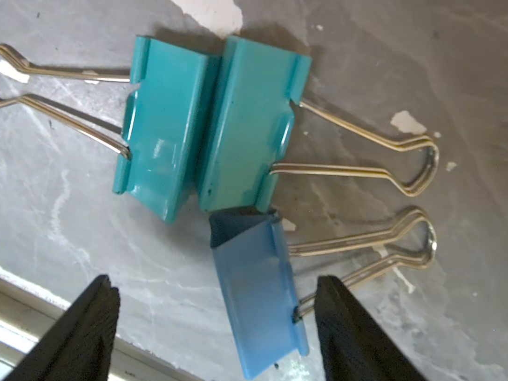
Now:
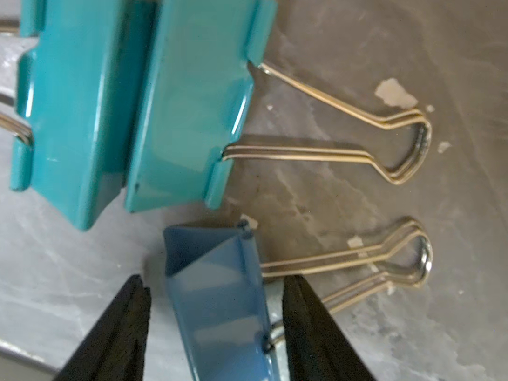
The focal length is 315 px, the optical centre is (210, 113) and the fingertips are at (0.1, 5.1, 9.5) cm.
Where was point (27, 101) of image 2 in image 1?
[129, 128]
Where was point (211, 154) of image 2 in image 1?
[261, 169]
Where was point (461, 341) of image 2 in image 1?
[478, 341]
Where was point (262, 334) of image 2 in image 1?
[292, 307]
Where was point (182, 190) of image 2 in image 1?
[239, 196]
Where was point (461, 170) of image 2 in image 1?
[467, 186]
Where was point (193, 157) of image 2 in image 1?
[248, 171]
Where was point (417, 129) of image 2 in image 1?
[427, 151]
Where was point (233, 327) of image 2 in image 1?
[267, 299]
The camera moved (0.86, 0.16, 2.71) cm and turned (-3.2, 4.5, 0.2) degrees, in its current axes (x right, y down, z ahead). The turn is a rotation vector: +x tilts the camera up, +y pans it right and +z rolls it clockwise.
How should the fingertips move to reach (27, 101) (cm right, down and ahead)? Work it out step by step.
Same point in image 1: (129, 128)
Lens distortion: small
With the camera's turn undone = (129, 128) rotated by (3.2, -4.5, -0.2) degrees = (102, 111)
Parallax in x = 102 − 27 = 75 px
Pixels from centre = 102 − 210 = -108 px
Depth = (focal length × move right − pixels from centre × move ahead) / parallax = (315 × 0.86 − (-108) × 2.71) / 75 = (270.9 − (-292.68)) / 75 = 563.58 / 75 = 7.5 cm
Right of the camera = (x − centre x) × depth / focal length = (27 − 210) × 7.5 / 315 = -4.4 cm
Down from the camera = (y − centre y) × depth / focal length = (101 − 113) × 7.5 / 315 = -0.3 cm
From the fingertips = (right, down, depth) − fingertips = (-4.4, -0.3, 7.5) − (0.1, 5.1, 9.5) = (-4.5, -5.4, -2.0) cm
Between the fingers? no
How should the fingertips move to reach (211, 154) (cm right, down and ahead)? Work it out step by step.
Same point in image 1: (261, 169)
Lens distortion: small
With the camera's turn undone = (261, 169) rotated by (3.2, -4.5, -0.2) degrees = (236, 150)
Parallax in x = 236 − 211 = 25 px
Pixels from centre = 236 − 210 = 26 px
Depth = (focal length × move right − pixels from centre × move ahead) / parallax = (315 × 0.86 − 26 × 2.71) / 25 = (270.9 − 70.46) / 25 = 200.44 / 25 = 8.0 cm
Right of the camera = (x − centre x) × depth / focal length = (211 − 210) × 8.0 / 315 = 0.0 cm
Down from the camera = (y − centre y) × depth / focal length = (154 − 113) × 8.0 / 315 = 1.0 cm
From the fingertips = (right, down, depth) − fingertips = (0.0, 1.0, 8.0) − (0.1, 5.1, 9.5) = (-0.1, -4.1, -1.5) cm
Between the fingers? no
